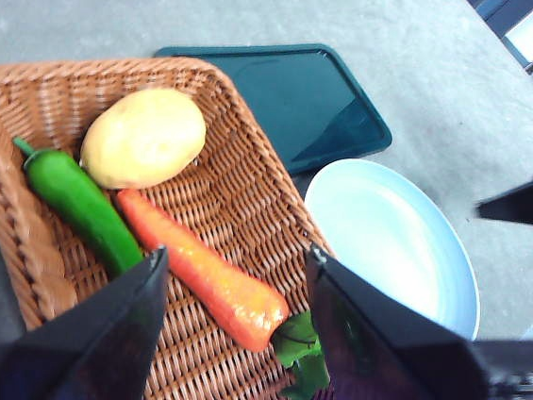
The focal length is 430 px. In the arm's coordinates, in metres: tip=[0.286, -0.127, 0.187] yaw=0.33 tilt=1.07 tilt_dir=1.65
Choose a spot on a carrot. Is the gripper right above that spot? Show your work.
Carrot: at (207, 271)
Spot straight below the gripper: (118, 383)
Gap right in the image ≈ 0.037 m
Gap up in the image ≈ 0.059 m
Image right, in the arm's axes = (cos(yaw), sin(yaw)) = (cos(0.33), sin(0.33)) = (0.946, 0.324)
Image up, in the arm's axes = (-sin(yaw), cos(yaw)) = (-0.324, 0.946)
Move = gap right * image right + gap up * image up = 0.037 * (0.946, 0.324) + 0.059 * (-0.324, 0.946) = (0.016, 0.068) m
Target = tip + move = (0.286, -0.127) + (0.016, 0.068) = (0.302, -0.059) m
Length of the move = sqrt(0.016^2 + 0.068^2) = 0.070 m
Lined up (within 0.02 m)? 0.070 >= 0.02, so no
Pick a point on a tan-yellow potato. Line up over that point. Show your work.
Tan-yellow potato: at (144, 139)
Spot straight below the gripper: (118, 383)
Gap right in the image ≈ -0.020 m, ignoring height (the point only appears right of the landing spot because of the viewpoint)
Gap up in the image ≈ 0.130 m
Image right, in the arm's axes = (cos(yaw), sin(yaw)) = (cos(0.33), sin(0.33)) = (0.946, 0.324)
Image up, in the arm's axes = (-sin(yaw), cos(yaw)) = (-0.324, 0.946)
Move = gap right * image right + gap up * image up = -0.020 * (0.946, 0.324) + 0.130 * (-0.324, 0.946) = (-0.061, 0.116) m
Target = tip + move = (0.286, -0.127) + (-0.061, 0.116) = (0.225, -0.011) m
Length of the move = sqrt((-0.061)^2 + 0.116^2) = 0.131 m
Lined up before moving (within 0.02 m)? 0.131 >= 0.02, so no
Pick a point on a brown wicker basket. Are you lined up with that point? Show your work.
Brown wicker basket: at (241, 137)
Spot straight below the gripper: (118, 383)
Gap right in the image ≈ 0.056 m
Gap up in the image ≈ 0.173 m
Image right, in the arm's axes = (cos(yaw), sin(yaw)) = (cos(0.33), sin(0.33)) = (0.946, 0.324)
Image up, in the arm's axes = (-sin(yaw), cos(yaw)) = (-0.324, 0.946)
Move = gap right * image right + gap up * image up = 0.056 * (0.946, 0.324) + 0.173 * (-0.324, 0.946) = (-0.003, 0.182) m
Target = tip + move = (0.286, -0.127) + (-0.003, 0.182) = (0.283, 0.055) m
Length of the move = sqrt((-0.003)^2 + 0.182^2) = 0.182 m
Lined up (within 0.02 m)? 0.182 >= 0.02, so no
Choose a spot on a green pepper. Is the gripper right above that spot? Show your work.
Green pepper: at (79, 204)
Spot straight below the gripper: (118, 383)
Gap right in the image ≈ -0.048 m
Gap up in the image ≈ 0.087 m
Image right, in the arm's axes = (cos(yaw), sin(yaw)) = (cos(0.33), sin(0.33)) = (0.946, 0.324)
Image up, in the arm's axes = (-sin(yaw), cos(yaw)) = (-0.324, 0.946)
Move = gap right * image right + gap up * image up = -0.048 * (0.946, 0.324) + 0.087 * (-0.324, 0.946) = (-0.074, 0.067) m
Target = tip + move = (0.286, -0.127) + (-0.074, 0.067) = (0.212, -0.060) m
Length of the move = sqrt((-0.074)^2 + 0.067^2) = 0.100 m
Lined up (within 0.02 m)? 0.100 >= 0.02, so no
